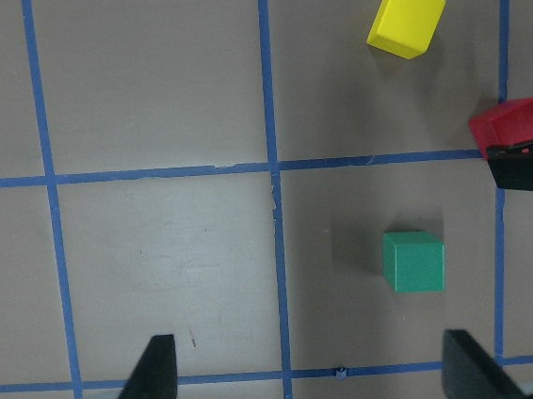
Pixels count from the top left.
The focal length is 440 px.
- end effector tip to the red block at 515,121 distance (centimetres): 35
